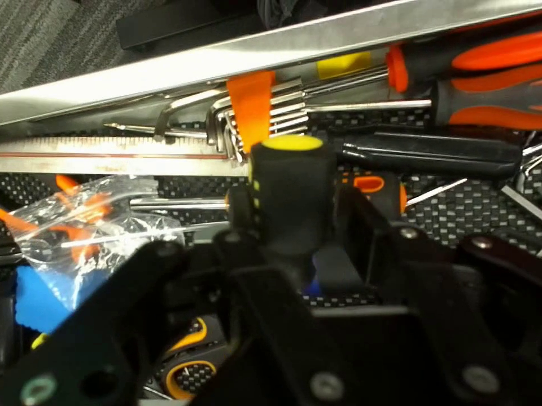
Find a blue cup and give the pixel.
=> I can't find the blue cup in this picture.
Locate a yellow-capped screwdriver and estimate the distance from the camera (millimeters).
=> x=293, y=175, 144 mm
